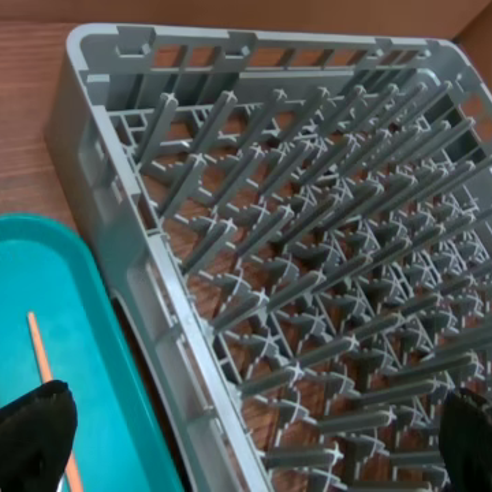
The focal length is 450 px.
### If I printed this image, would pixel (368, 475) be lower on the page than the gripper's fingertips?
Yes.

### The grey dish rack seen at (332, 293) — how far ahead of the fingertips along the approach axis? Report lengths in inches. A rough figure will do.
Something like 11 in.

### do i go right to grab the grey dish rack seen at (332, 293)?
Yes

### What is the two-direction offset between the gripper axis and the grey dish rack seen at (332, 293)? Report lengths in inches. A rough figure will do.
You'd move 3 in to the right and 6 in down.

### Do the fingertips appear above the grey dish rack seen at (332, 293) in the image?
No.

